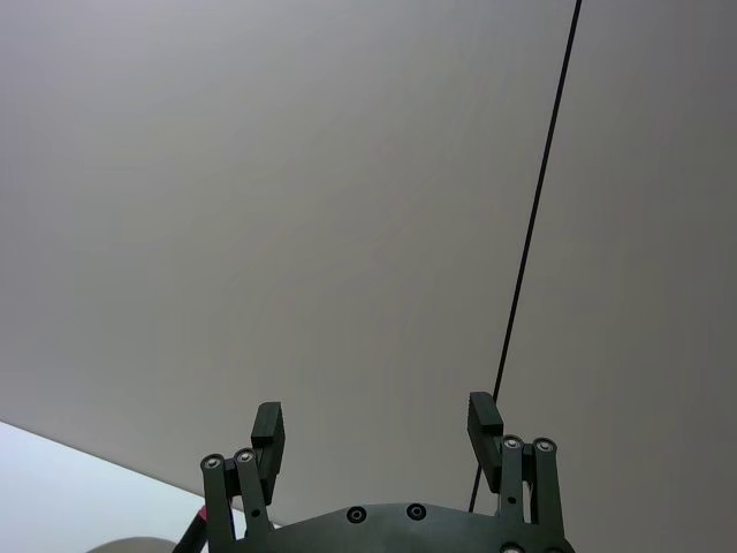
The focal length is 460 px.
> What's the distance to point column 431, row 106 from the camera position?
40.5 centimetres
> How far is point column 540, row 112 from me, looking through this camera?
37.6 centimetres
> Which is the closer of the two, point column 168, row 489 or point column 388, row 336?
point column 388, row 336
